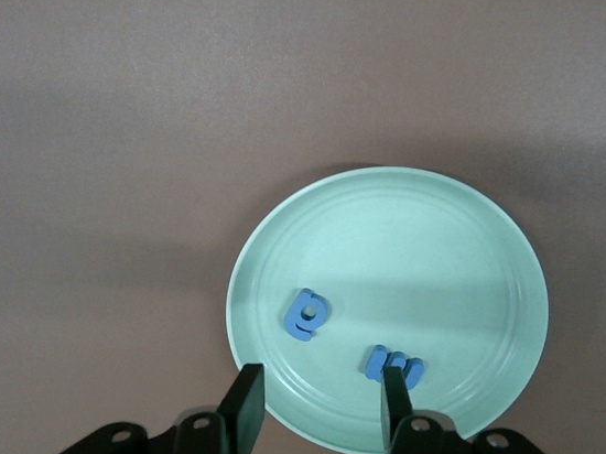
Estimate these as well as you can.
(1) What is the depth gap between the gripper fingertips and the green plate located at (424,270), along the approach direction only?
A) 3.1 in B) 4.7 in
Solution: B
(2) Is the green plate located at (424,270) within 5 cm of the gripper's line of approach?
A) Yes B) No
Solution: B
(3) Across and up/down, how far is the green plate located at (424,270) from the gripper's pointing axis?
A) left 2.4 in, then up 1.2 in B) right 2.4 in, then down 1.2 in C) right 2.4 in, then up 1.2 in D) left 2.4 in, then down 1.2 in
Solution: C
